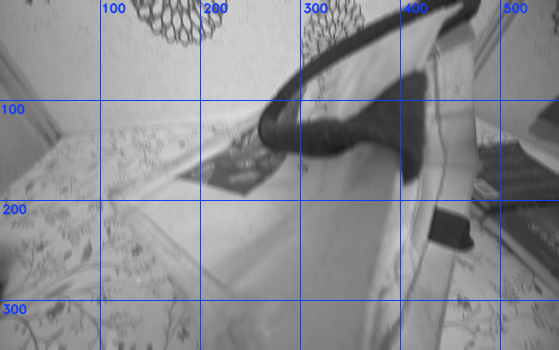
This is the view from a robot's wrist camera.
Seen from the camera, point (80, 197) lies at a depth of 340 millimetres.
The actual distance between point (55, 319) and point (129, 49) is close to 475 millimetres.
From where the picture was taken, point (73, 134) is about 524 millimetres away.
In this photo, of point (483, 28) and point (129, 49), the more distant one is point (483, 28).
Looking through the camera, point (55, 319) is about 214 millimetres away.
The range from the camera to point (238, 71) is 504 millimetres.
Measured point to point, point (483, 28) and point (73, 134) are 1135 millimetres apart.
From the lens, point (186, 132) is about 496 millimetres away.
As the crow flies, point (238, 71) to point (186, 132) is 197 millimetres.
